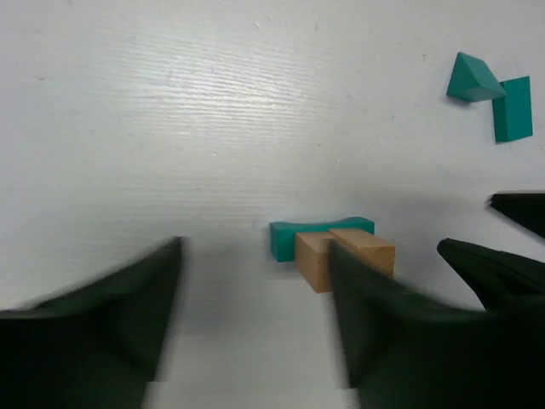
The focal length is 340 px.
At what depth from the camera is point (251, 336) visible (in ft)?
0.887

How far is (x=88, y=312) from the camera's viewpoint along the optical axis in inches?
2.72

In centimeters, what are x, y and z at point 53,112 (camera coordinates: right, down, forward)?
(-14.1, -6.3, 21.9)

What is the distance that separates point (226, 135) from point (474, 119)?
20.9 centimetres

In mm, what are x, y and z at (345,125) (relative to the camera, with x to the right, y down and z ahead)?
(61, -63, 258)

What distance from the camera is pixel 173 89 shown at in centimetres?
23.1

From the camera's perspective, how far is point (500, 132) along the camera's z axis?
0.280 meters

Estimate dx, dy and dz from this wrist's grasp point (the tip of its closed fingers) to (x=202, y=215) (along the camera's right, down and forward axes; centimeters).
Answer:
(-4.2, -1.1, 9.9)

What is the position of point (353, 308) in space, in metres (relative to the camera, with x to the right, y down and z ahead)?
(0.024, 0.028, 0.093)

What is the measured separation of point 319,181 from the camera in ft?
0.857

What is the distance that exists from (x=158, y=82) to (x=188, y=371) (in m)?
0.220

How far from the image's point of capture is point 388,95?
26.1 centimetres

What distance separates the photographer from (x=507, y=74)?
0.278m

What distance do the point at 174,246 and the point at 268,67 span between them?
6.44 inches

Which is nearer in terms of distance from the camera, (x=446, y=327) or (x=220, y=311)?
(x=446, y=327)

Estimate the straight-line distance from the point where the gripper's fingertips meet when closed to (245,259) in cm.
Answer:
11.3

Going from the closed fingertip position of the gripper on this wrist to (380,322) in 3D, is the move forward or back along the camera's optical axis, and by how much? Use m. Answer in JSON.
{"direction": "back", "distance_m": 0.078}

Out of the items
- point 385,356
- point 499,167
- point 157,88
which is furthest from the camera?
point 499,167

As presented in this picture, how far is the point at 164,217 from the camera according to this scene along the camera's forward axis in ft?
0.798

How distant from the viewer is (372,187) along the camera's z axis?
0.270m

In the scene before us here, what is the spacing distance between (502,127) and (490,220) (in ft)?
0.266

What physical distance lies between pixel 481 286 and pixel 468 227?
0.144 meters

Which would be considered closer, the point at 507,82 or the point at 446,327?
the point at 446,327

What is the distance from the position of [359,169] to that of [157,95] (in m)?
0.161

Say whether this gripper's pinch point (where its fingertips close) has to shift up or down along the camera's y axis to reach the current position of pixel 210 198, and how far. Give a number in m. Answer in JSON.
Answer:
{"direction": "up", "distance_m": 0.023}

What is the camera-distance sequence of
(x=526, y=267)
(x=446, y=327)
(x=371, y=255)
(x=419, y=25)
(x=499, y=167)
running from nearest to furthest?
(x=446, y=327), (x=526, y=267), (x=371, y=255), (x=419, y=25), (x=499, y=167)

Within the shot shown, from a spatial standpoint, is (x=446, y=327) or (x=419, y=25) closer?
(x=446, y=327)
